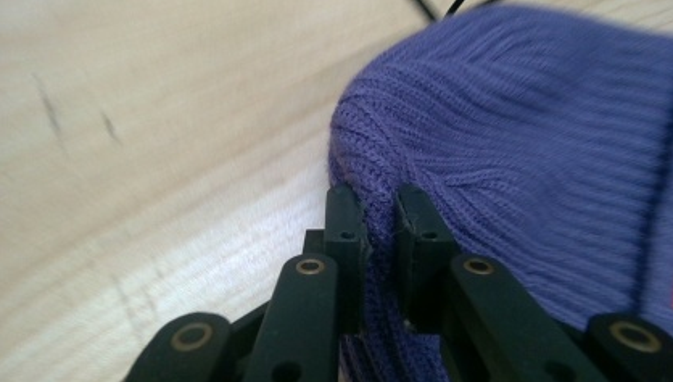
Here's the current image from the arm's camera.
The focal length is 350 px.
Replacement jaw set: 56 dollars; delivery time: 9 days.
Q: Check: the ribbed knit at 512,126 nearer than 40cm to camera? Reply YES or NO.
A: YES
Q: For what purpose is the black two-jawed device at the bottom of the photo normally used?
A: It is a gripper, which is normally used for grasping and holding objects.
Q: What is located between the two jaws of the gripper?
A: A portion of the purple knitted fabric is between the two jaws of the gripper.
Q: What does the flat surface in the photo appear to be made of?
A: The flat surface appears to be made of light-coloured wood.
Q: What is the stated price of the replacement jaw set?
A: The stated price of the replacement jaw set is 56 dollars.
